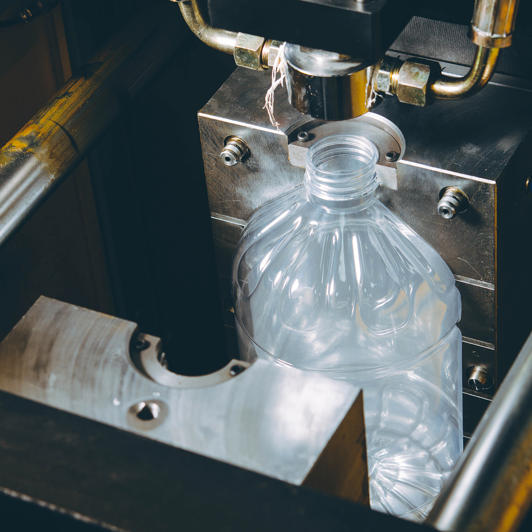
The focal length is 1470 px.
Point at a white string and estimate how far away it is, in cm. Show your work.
Pixel: (275, 83)
Edge pixels: (271, 124), (284, 42)
Apparent span = √((284 − 271)² + (124 − 42)²) = 83 px
Actual span ≈ 6.0 cm
Distance from the camera = focal length × actual span / apparent span = 1470 × 6.0 / 83 = 106.3 cm
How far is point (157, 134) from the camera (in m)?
1.358
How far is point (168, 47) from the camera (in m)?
1.251
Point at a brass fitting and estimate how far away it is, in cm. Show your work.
Pixel: (405, 79)
Edge pixels: (376, 73), (430, 84)
Apparent span = √((430 − 376)² + (84 − 73)²) = 55 px
Actual span ≈ 3.7 cm
Distance from the camera = focal length × actual span / apparent span = 1470 × 3.7 / 55 = 98.9 cm
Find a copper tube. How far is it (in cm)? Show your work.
Pixel: (470, 78)
Edge pixels: (437, 97), (499, 53)
Apparent span = √((499 − 437)² + (97 − 53)²) = 76 px
Actual span ≈ 5.1 cm
Distance from the camera = focal length × actual span / apparent span = 1470 × 5.1 / 76 = 98.6 cm
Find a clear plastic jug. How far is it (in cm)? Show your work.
Pixel: (358, 316)
Edge pixels: (307, 155), (436, 495)
Apparent span = √((436 − 307)² + (495 − 155)²) = 364 px
Actual span ≈ 28.8 cm
Distance from the camera = focal length × actual span / apparent span = 1470 × 28.8 / 364 = 116.3 cm
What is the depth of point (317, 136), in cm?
108.8
